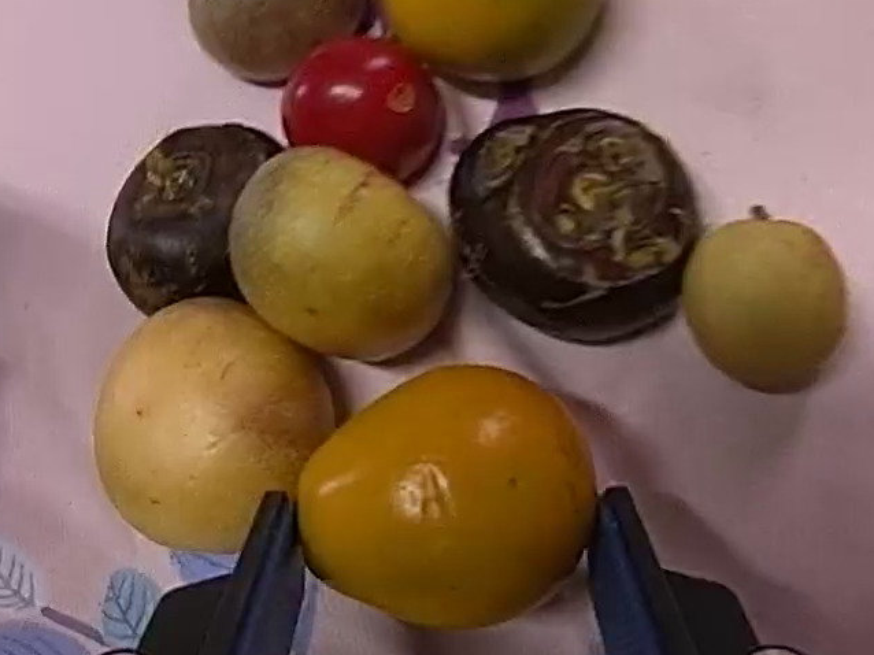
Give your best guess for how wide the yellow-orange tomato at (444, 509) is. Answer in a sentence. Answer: The real-world width of the yellow-orange tomato at (444, 509) is close to 41 mm.
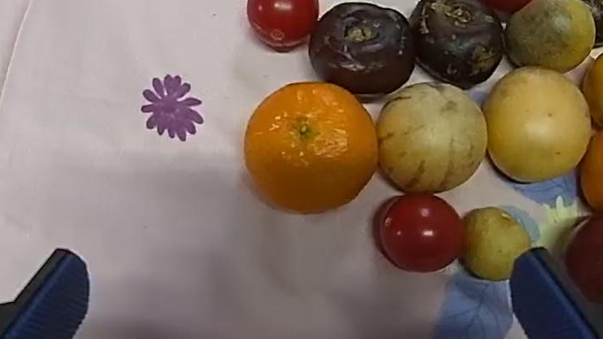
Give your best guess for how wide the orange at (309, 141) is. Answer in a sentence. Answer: The real-world width of the orange at (309, 141) is close to 45 mm.
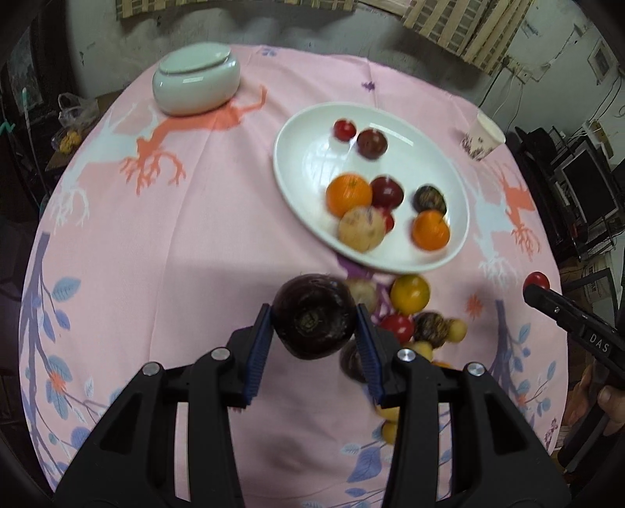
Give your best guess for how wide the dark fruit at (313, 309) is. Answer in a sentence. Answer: The real-world width of the dark fruit at (313, 309) is close to 39 mm.
